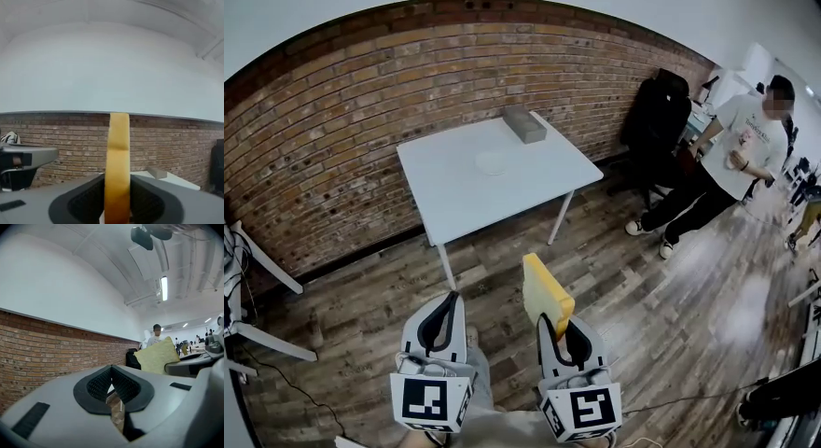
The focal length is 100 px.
<question>Tell me if the slice at (117, 169) is nearer to the camera than 17 centimetres. Write 1 for yes and 0 for no.</question>
<answer>1</answer>
<question>What depth would a depth sensor at the camera report for the point at (195, 97), in cm? Use a full sentence.</question>
<answer>The depth of the point at (195, 97) is 114.1 centimetres.</answer>
<question>what is the distance from camera to the point at (100, 46) minus the distance to the point at (145, 112)
Measure in cm. Use a full sentence.</question>
<answer>Depth-wise, the point at (100, 46) exceeds the point at (145, 112) by 22.3 centimetres.</answer>
<question>how far is the slice at (117, 169) from the point at (195, 97) in real life
Measure in cm. Use a full sentence.</question>
<answer>The direct distance between the point at (195, 97) and the slice at (117, 169) works out to 162.5 centimetres.</answer>
<question>Determine whether the point at (162, 97) is located at a distance greater than 60 centimetres from the camera. Write 1 for yes and 0 for no.</question>
<answer>1</answer>
